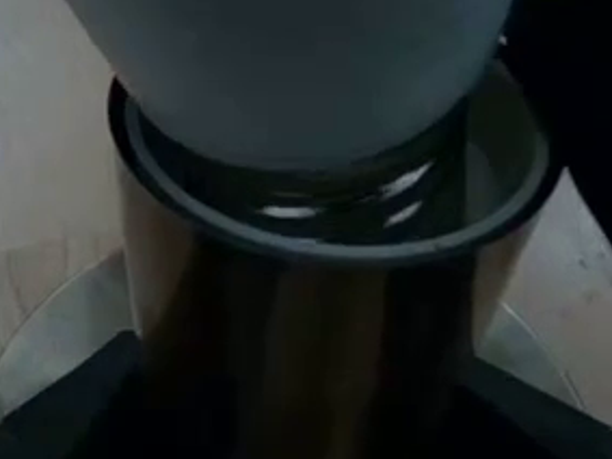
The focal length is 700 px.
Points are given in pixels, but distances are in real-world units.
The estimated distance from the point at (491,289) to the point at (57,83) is six inches.
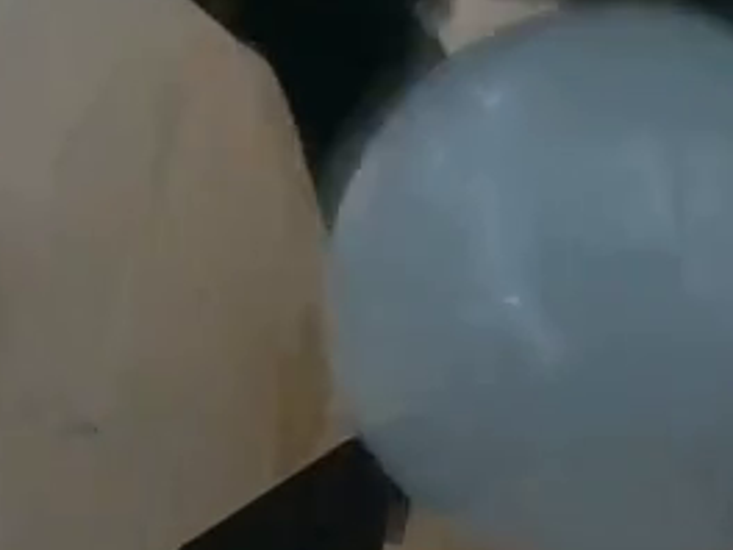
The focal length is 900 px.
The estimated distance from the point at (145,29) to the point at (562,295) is eight inches.
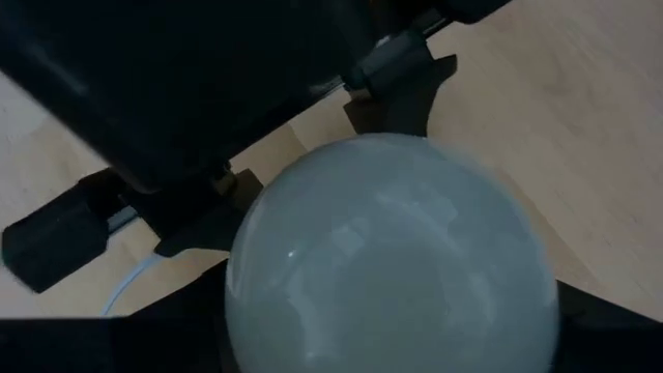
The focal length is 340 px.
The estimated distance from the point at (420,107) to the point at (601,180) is six inches.
